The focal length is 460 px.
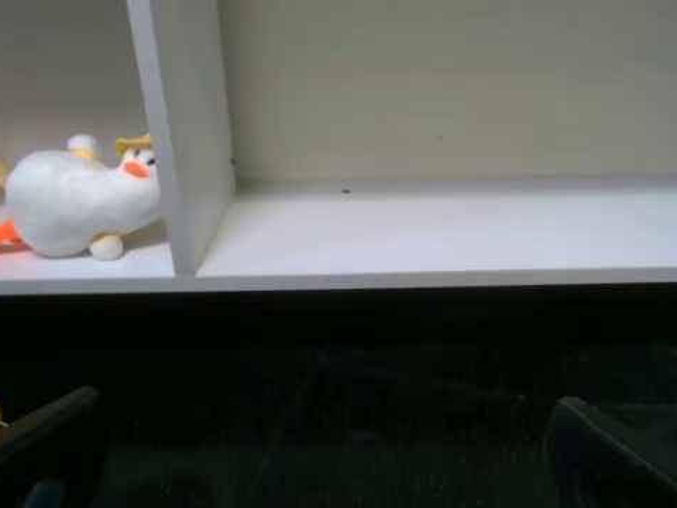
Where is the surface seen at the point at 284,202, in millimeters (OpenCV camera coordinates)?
(-51, -48, 428)

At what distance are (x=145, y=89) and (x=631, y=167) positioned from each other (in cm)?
46.3

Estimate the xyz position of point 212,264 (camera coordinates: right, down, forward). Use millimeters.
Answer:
(-90, 7, 326)

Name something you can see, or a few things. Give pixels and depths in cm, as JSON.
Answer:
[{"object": "white shelf", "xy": [471, 226], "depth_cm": 37.7}]

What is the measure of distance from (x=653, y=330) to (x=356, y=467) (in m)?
0.293

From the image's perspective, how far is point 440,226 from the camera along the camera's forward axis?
0.378 m

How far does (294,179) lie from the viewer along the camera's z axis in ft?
1.559

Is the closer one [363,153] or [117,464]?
[117,464]

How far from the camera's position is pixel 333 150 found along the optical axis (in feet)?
1.508

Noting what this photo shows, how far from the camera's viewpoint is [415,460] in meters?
0.290

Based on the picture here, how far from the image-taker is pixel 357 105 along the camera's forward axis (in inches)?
17.29

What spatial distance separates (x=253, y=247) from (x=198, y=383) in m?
0.113

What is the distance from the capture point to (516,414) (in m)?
0.321

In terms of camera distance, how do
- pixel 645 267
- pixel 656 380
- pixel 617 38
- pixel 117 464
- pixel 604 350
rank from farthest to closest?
pixel 617 38, pixel 604 350, pixel 656 380, pixel 645 267, pixel 117 464

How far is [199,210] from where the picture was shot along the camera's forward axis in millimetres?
330

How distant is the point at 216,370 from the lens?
0.365 meters

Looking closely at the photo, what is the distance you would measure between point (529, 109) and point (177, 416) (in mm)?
410

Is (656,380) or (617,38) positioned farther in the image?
(617,38)
